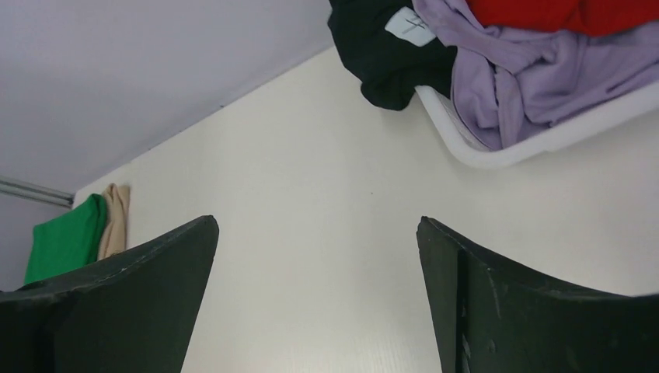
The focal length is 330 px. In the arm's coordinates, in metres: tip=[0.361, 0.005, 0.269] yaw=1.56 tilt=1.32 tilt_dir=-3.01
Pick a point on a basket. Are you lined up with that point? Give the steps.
Basket: at (498, 155)
Spot straight below the gripper: (439, 284)
Offset right in the image ≈ 0.080 m
Offset up in the image ≈ 0.081 m
Image right, in the arm's axes = (cos(yaw), sin(yaw)) = (cos(1.56), sin(1.56)) = (0.011, 1.000)
Image up, in the arm's axes = (-sin(yaw), cos(yaw)) = (-1.000, 0.011)
Move = offset right × image right + offset up × image up = 0.080 × (0.011, 1.000) + 0.081 × (-1.000, 0.011) = (-0.080, 0.081) m
New position = tip + move = (0.361, 0.005) + (-0.080, 0.081) = (0.281, 0.086) m
Length of the move = √((-0.080)² + 0.081²) = 0.114 m
Lined up (within 0.02 m)? 0.114 ≥ 0.02, so no
